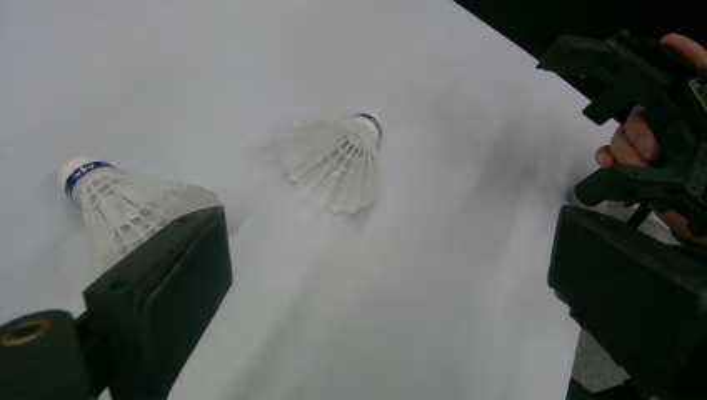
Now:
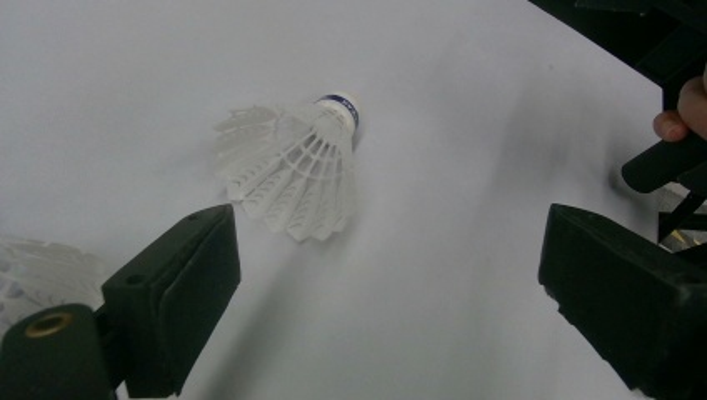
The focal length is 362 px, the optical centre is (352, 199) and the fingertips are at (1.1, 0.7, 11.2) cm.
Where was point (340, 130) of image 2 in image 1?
[371, 139]
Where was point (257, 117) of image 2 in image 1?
[316, 125]
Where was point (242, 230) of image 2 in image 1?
[296, 202]
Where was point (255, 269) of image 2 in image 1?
[302, 229]
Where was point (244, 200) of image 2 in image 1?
[298, 182]
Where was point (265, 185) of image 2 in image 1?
[313, 173]
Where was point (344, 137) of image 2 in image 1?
[372, 144]
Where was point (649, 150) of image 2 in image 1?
[593, 174]
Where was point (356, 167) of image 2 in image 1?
[377, 165]
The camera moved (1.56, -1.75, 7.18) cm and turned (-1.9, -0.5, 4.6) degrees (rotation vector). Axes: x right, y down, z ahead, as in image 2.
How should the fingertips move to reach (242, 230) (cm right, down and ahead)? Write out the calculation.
Match in image 1: (296, 202)
Lens distortion: small
Without the rotation = (296, 202) rotated by (1.9, 0.5, -4.6) degrees = (299, 194)
Disparity in x = 299 − 242 = 57 px
Pixels from centre = 299 − 352 = -53 px
Depth = (focal length × move right − pixels from centre × move ahead) / disparity = (362 × 1.56 − (-53) × 7.18) / 57 = (564.72 − (-380.54)) / 57 = 945.26 / 57 = 16.6 cm
Right of the camera = (x − centre x) × depth / focal length = (242 − 352) × 16.6 / 362 = -5.0 cm
Down from the camera = (y − centre y) × depth / focal length = (230 − 199) × 16.6 / 362 = 1.4 cm
From the fingertips = (right, down, depth) − fingertips = (-5.0, 1.4, 16.6) − (1.1, 0.7, 11.2) = (-6.1, 0.7, 5.4) cm
Would the fingertips close on that exact spot? no
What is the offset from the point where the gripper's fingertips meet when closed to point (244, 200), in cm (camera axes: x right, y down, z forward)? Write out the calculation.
Match in image 1: (298, 182)
Lens distortion: small
Without the rotation = (298, 182) rotated by (1.9, 0.5, -4.6) degrees = (299, 174)
Disparity in x = 299 − 244 = 55 px
Pixels from centre = 299 − 352 = -53 px
Depth = (focal length × move right − pixels from centre × move ahead) / disparity = (362 × 1.56 − (-53) × 7.18) / 55 = (564.72 − (-380.54)) / 55 = 945.26 / 55 = 17.2 cm
Right of the camera = (x − centre x) × depth / focal length = (244 − 352) × 17.2 / 362 = -5.1 cm
Down from the camera = (y − centre y) × depth / focal length = (200 − 199) × 17.2 / 362 = 0.0 cm
From the fingertips = (right, down, depth) − fingertips = (-5.1, 0.0, 17.2) − (1.1, 0.7, 11.2) = (-6.2, -0.7, 6.0) cm
Would the fingertips close on that exact spot? no
